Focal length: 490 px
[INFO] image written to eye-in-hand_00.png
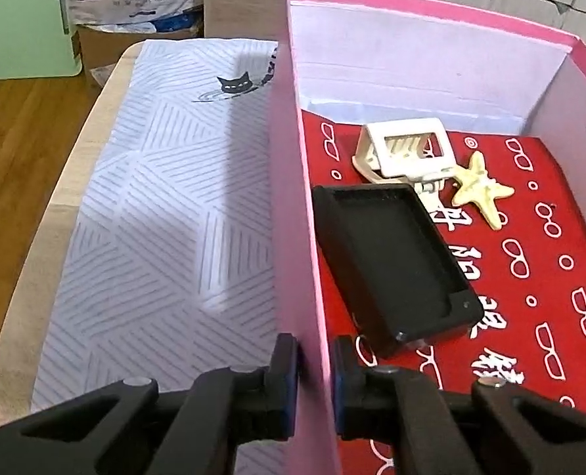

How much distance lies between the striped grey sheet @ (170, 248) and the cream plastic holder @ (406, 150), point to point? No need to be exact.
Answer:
15 cm
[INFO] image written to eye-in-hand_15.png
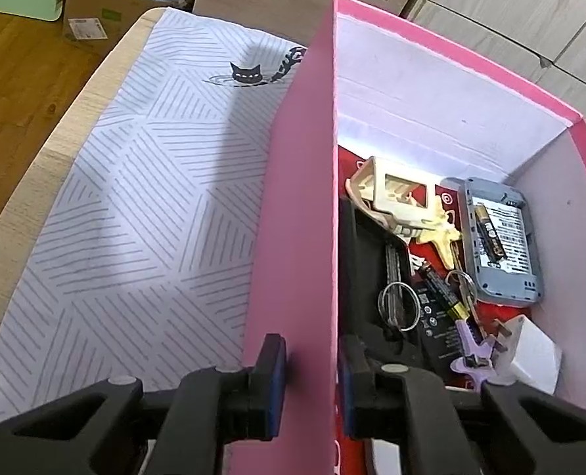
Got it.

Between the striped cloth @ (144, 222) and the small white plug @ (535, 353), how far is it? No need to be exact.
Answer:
25 cm
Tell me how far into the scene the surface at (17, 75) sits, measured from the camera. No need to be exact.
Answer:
118 cm
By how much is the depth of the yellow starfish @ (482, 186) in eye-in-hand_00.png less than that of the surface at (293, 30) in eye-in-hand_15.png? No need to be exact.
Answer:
82 cm
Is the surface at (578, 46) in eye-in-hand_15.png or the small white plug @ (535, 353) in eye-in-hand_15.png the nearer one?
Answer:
The small white plug @ (535, 353) in eye-in-hand_15.png
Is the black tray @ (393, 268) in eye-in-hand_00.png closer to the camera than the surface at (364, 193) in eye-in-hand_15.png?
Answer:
Yes
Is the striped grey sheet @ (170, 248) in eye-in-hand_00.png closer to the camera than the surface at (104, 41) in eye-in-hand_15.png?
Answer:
Yes
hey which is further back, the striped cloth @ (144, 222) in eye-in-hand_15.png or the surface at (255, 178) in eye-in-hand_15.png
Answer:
The surface at (255, 178) in eye-in-hand_15.png
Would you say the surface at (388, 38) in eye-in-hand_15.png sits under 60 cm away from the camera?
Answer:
Yes
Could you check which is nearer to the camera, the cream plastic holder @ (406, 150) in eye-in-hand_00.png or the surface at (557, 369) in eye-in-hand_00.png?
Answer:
The surface at (557, 369) in eye-in-hand_00.png
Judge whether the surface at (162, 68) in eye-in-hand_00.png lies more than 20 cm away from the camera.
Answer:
Yes
